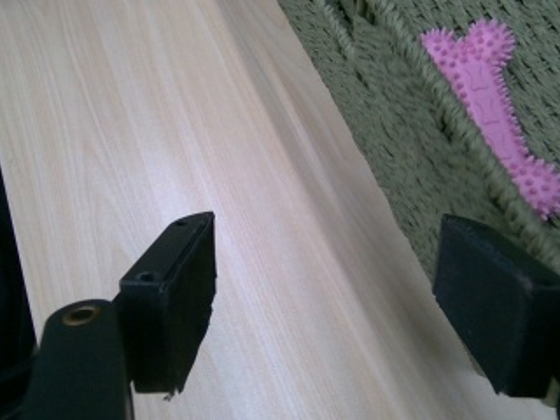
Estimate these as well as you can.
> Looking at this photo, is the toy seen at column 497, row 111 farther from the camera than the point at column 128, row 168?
no
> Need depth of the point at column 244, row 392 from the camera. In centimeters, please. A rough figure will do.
approximately 21 centimeters
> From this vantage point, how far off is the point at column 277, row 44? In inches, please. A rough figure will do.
approximately 11 inches
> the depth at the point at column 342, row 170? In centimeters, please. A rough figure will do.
approximately 23 centimeters
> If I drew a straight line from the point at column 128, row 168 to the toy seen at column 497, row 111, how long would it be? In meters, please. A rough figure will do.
approximately 0.23 meters
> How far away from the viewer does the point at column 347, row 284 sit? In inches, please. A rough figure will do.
approximately 9 inches
